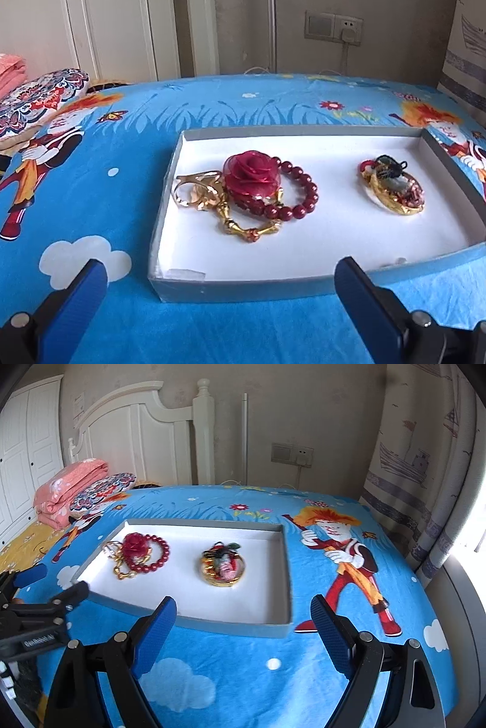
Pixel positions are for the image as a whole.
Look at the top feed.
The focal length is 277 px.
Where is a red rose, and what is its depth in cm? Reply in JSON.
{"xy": [252, 176], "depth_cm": 22.0}
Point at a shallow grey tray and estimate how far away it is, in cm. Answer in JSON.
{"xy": [244, 288], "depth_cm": 15.5}
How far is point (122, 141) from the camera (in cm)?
33.4
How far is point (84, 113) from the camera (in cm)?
39.9
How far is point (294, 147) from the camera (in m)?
0.281
